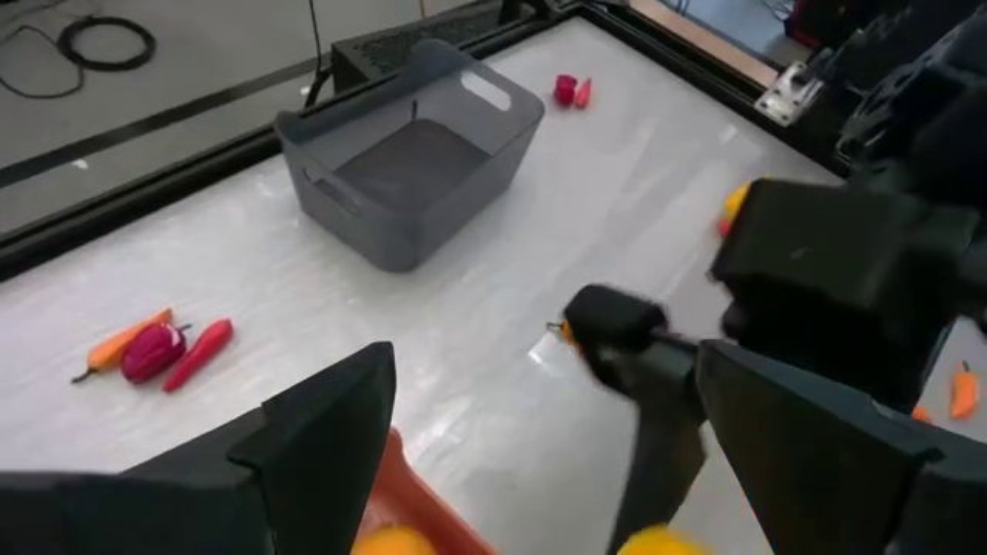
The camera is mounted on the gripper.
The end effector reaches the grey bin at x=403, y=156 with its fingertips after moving 4.0 inches to the left, 0.2 inches up and 15.3 inches forward.
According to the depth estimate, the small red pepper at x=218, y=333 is 12.9 inches from the camera.
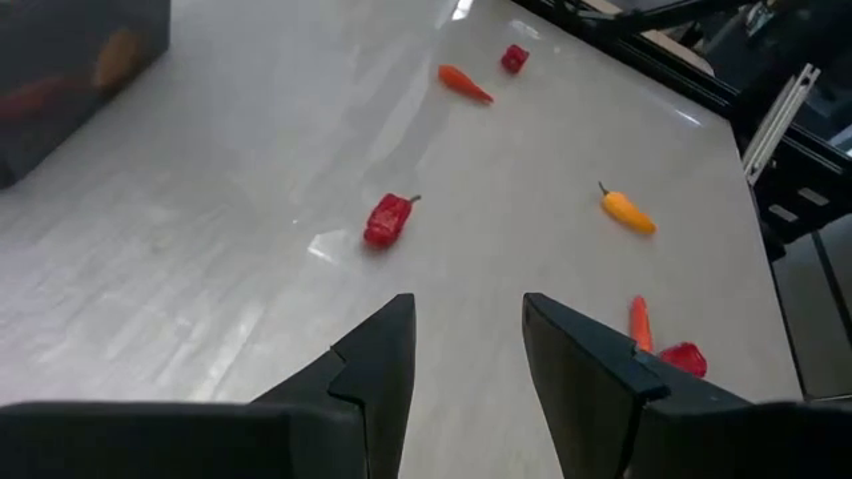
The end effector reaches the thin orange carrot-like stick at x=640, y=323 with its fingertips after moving 5.7 inches to the right, 4.2 inches down and 7.1 inches forward.
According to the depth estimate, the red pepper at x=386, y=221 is 10.6 inches from the camera.
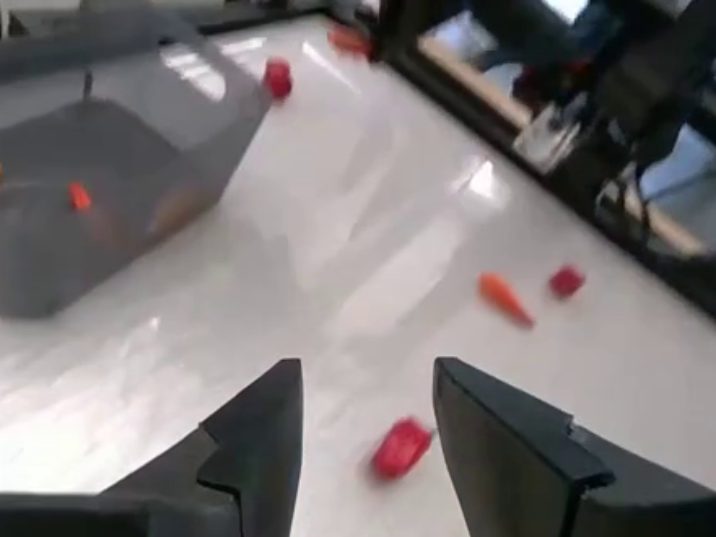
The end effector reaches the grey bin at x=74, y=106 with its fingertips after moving 7.1 inches to the left, 2.2 inches up and 11.4 inches forward.
